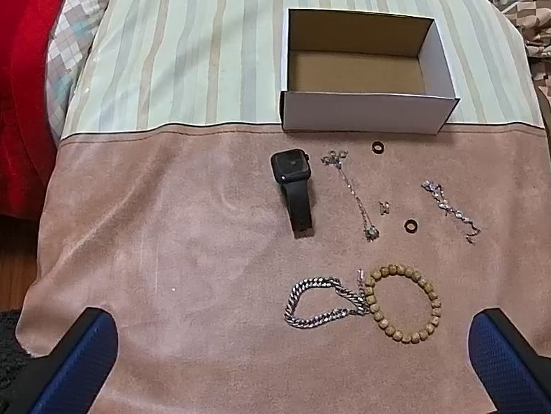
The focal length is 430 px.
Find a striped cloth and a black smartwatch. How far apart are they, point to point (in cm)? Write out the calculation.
Striped cloth: pixel (184, 50), depth ≈ 49.3 cm
Black smartwatch: pixel (289, 163), depth ≈ 39.2 cm
Difference in the image plane ≈ 19.3 cm
Depth difference = 49.3 - 39.2 = 10.1 cm
Straight-line distance = √(difference in the image plane² + depth difference²) = √(19.3² + 10.1²) = 21.8 cm
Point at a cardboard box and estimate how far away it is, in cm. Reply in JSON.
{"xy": [370, 72], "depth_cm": 49.4}
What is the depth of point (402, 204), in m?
0.427
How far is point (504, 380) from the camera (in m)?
0.090
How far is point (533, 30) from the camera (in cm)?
77.5
